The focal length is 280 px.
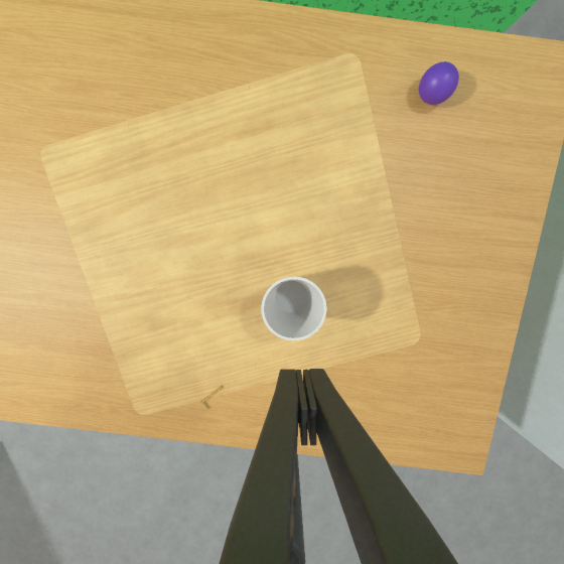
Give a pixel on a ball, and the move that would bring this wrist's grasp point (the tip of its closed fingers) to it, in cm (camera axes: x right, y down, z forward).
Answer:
[438, 83], offset (17.2, -27.7, 19.4)

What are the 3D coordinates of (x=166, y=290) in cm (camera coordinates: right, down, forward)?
(-16.3, 1.2, 39.5)

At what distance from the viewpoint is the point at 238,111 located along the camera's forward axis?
14.34 inches

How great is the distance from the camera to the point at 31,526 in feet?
4.35

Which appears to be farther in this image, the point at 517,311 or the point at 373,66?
the point at 517,311

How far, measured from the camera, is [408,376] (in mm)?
411

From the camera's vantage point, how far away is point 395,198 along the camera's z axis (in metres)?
0.38

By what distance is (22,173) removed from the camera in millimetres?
376

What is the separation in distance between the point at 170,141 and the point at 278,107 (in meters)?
0.15

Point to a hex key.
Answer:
[209,396]

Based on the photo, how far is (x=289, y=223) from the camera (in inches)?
15.06

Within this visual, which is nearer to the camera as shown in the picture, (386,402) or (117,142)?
(117,142)

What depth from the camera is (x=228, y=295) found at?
396 millimetres

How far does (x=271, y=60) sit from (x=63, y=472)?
178.8 centimetres

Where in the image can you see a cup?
(293, 308)

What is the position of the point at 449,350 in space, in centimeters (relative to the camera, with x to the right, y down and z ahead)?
(24.3, 10.0, 40.6)

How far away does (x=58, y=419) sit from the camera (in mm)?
422

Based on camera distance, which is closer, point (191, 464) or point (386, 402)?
point (386, 402)

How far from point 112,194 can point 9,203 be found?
0.465 ft

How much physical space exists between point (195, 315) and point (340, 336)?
0.690ft
